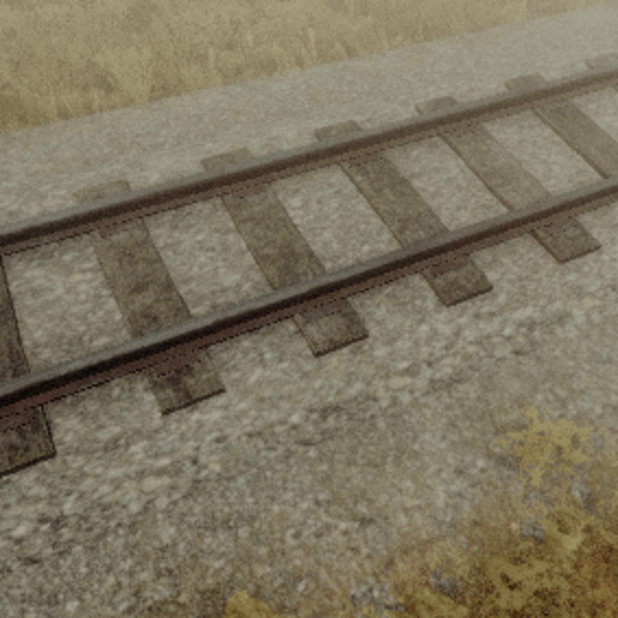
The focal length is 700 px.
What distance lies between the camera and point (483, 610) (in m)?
4.03

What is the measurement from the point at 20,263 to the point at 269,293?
2.05 m

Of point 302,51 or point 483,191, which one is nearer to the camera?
point 483,191

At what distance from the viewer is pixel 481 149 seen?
651 centimetres

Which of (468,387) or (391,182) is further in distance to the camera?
(391,182)

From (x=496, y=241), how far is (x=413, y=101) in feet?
7.44

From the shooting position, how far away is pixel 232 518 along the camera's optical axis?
443 centimetres

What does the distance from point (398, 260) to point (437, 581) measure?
2376mm

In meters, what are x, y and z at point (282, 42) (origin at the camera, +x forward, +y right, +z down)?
(8.96, -0.21, -3.19)

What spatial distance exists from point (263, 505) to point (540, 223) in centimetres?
324

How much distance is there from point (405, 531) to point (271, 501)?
2.85ft

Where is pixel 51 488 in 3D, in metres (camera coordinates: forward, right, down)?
(4.56, -1.51, 1.11)

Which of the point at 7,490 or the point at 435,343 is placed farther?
the point at 435,343

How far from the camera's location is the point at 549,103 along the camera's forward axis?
274 inches

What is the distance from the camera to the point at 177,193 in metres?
6.18

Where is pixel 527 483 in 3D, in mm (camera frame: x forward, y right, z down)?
(4423, 1477, 1174)

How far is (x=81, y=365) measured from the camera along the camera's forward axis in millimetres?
4873

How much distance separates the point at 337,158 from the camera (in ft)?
21.3

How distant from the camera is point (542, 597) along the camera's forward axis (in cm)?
417

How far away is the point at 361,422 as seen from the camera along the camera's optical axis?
15.8 ft

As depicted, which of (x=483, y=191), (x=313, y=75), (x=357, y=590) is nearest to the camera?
(x=357, y=590)

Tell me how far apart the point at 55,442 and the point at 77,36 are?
18.9 ft

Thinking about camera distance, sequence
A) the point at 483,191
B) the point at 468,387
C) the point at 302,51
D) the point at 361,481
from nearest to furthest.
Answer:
1. the point at 361,481
2. the point at 468,387
3. the point at 483,191
4. the point at 302,51
